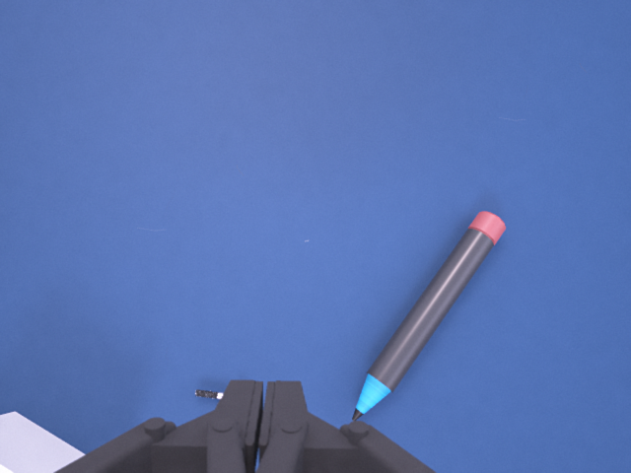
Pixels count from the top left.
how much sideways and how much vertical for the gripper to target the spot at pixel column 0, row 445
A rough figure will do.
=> left: 0.09 m; down: 0.04 m
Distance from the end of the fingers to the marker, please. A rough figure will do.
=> 0.10 m
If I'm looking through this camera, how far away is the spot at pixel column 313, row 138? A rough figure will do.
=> 0.25 m
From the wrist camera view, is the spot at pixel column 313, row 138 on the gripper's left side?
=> nope
